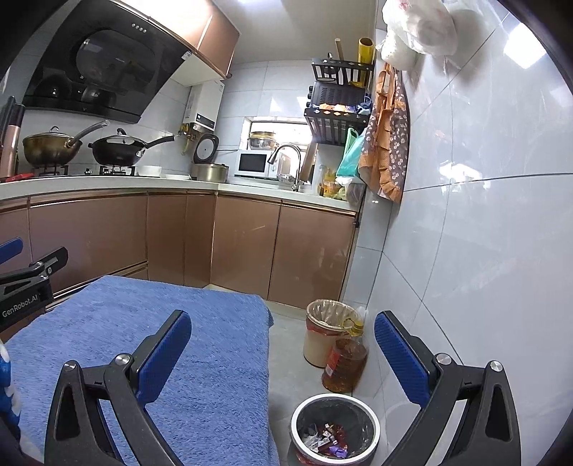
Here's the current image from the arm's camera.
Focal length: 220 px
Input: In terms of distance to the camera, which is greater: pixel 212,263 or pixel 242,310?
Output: Pixel 212,263 is further away.
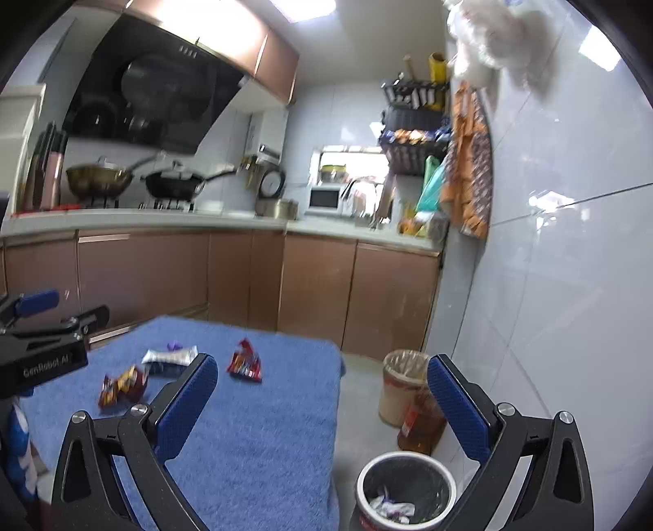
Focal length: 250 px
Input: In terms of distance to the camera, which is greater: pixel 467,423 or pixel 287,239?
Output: Pixel 287,239 is further away.
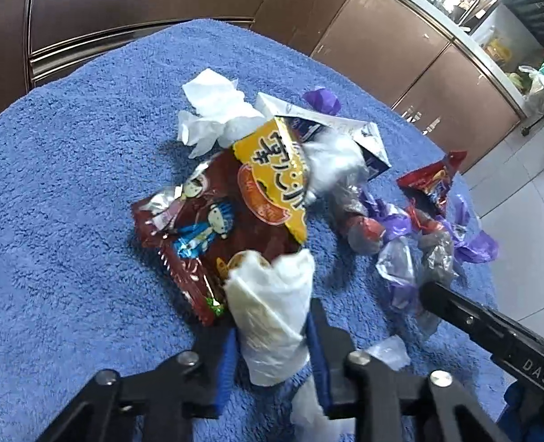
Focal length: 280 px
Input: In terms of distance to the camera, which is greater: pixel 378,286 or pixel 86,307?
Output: Pixel 378,286 is further away.
